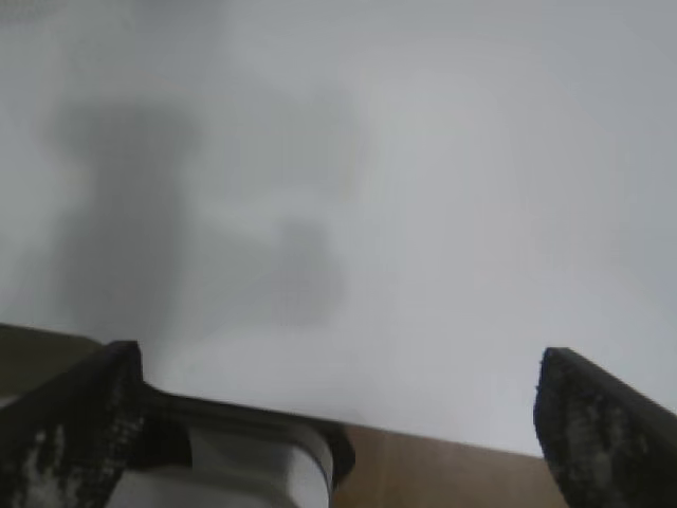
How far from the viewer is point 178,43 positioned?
33.4cm

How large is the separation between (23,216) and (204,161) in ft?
0.37

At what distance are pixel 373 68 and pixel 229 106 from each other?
90mm

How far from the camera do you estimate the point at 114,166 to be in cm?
32.8

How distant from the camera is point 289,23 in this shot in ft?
1.09

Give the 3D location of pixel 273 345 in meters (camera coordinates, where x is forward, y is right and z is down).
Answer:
(0.310, -0.039, 0.059)

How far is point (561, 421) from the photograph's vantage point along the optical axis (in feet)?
0.36

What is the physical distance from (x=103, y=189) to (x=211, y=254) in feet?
0.25

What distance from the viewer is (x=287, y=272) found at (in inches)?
12.40

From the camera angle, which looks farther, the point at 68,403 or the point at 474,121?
the point at 474,121

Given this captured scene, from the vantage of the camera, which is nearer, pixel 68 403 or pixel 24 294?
pixel 68 403

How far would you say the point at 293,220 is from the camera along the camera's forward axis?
319mm

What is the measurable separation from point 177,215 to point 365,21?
0.16m

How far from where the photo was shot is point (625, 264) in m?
0.31

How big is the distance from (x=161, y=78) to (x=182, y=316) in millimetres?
145

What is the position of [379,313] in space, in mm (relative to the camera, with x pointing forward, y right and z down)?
(309, 21, 41)

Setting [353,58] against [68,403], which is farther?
[353,58]

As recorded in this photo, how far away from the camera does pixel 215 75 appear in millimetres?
331

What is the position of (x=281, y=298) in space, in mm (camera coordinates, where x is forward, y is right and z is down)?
(313, -35, 33)

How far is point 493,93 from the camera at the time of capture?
12.64 inches

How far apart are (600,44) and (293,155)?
0.19 m
